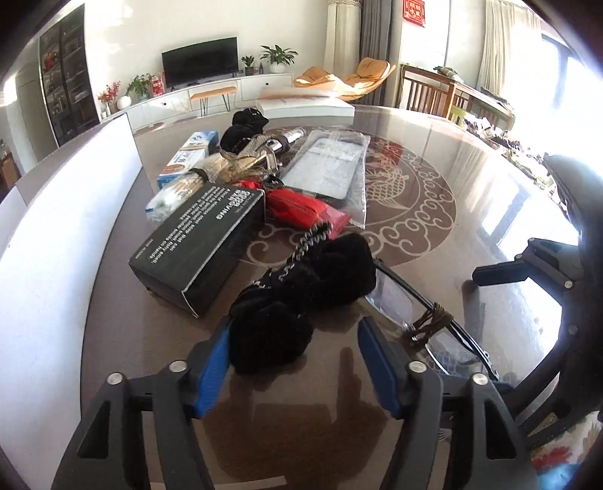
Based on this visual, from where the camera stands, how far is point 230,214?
0.494ft

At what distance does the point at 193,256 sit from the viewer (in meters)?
0.127

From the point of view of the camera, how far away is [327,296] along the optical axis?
131 millimetres

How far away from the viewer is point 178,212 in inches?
5.98

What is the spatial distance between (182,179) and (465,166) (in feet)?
1.385

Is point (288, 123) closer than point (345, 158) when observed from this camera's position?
No

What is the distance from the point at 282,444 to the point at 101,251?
0.220m

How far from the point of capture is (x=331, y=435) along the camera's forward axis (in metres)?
0.095

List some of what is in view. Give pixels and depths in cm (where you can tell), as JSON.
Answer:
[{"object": "black box", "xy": [204, 241], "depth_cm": 13.5}, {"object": "red packet", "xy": [305, 211], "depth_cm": 17.1}, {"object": "brown table", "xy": [433, 211], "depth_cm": 20.8}, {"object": "black fuzzy hair tie", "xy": [339, 271]}, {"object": "clear bag", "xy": [328, 166]}, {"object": "white board", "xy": [57, 245]}]

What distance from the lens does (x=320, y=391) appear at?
112 mm

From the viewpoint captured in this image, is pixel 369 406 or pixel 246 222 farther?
pixel 246 222

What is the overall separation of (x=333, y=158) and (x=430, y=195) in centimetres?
11.9

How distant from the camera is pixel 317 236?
0.467 ft

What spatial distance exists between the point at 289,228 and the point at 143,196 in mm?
188

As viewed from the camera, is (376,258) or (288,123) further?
(288,123)

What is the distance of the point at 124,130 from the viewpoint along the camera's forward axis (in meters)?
0.208

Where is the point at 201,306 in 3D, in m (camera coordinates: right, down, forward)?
(-0.058, 0.028, 0.132)

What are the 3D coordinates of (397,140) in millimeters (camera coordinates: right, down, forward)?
(172, -206, 330)
